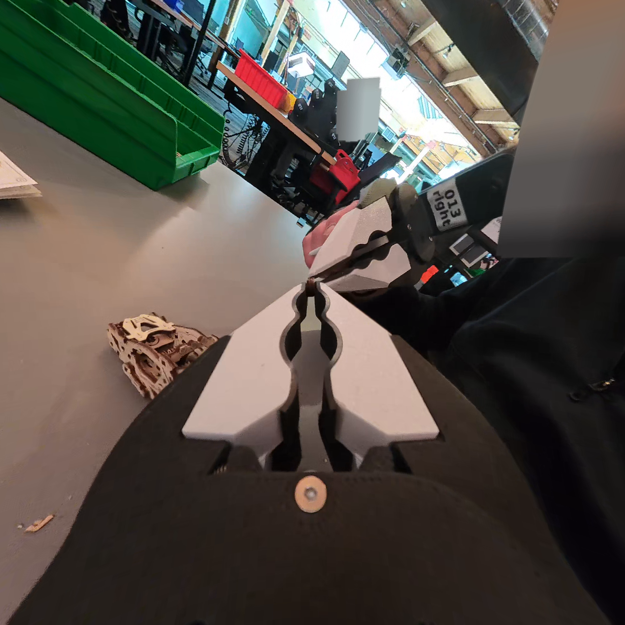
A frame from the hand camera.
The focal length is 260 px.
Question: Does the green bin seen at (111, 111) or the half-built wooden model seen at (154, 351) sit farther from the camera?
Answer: the green bin

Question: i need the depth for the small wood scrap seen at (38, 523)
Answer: 13 cm

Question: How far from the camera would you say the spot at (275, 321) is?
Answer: 10 cm

